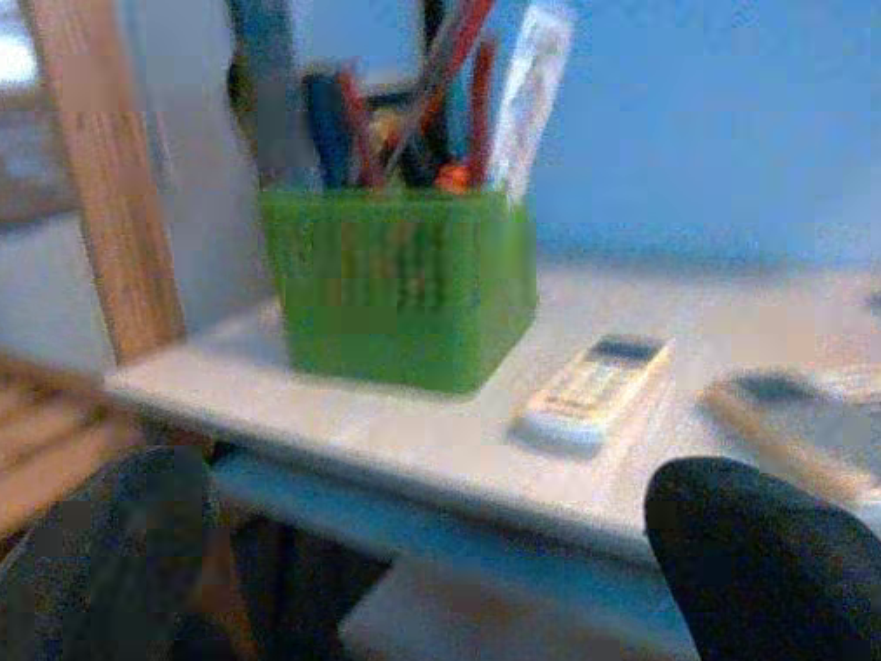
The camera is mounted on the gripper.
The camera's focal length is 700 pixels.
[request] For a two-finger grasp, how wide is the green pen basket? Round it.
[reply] 5 inches
